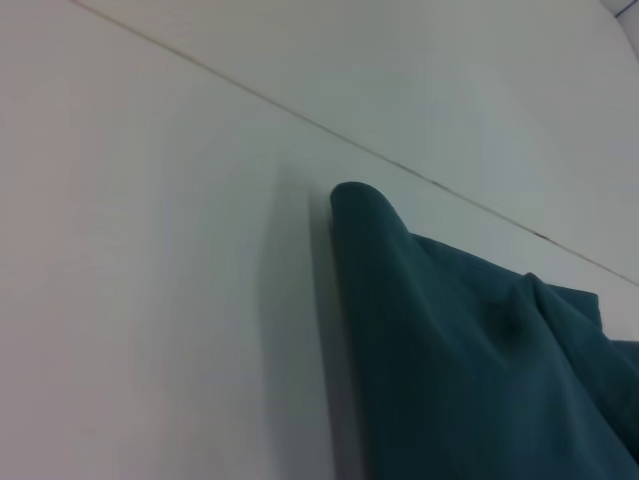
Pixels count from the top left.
Along the camera's viewing axis, pixel (459, 22) is 21 in out.
The distance between the lens and pixel (104, 141) is 9 in.
The z-distance from the camera to pixel (289, 347) is 10 in.
Pixel (485, 291) has a depth from the camera of 14 in.
Between pixel (267, 394) and pixel (350, 27), the one closer to the camera is pixel (267, 394).
Pixel (83, 365) is at a depth of 8 in.
